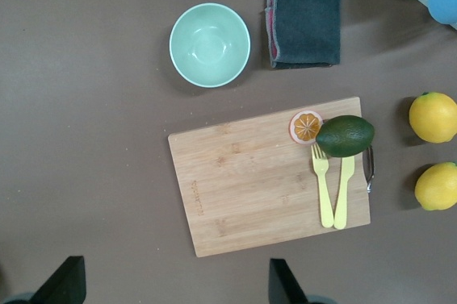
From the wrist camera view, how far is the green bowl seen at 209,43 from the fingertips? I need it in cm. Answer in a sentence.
Distance from the claw tips to the green bowl seen at 209,43 is estimated at 41.0 cm.

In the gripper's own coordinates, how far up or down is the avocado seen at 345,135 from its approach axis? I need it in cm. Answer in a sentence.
The gripper's vertical error to the avocado seen at 345,135, expressed in its own frame, is 4.8 cm up.

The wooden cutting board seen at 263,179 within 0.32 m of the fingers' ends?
No

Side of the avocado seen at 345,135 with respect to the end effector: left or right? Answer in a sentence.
To reach the avocado seen at 345,135, the hand has to go right.

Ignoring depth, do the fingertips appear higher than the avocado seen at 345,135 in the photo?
No.

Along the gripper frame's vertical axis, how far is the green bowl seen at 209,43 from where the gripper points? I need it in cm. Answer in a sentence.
In the tool frame, the vertical correction needed to align with the green bowl seen at 209,43 is 19.3 cm up.

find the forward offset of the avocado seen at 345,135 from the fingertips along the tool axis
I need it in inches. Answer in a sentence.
The approach depth from the fingertips to the avocado seen at 345,135 is about 12.5 in.

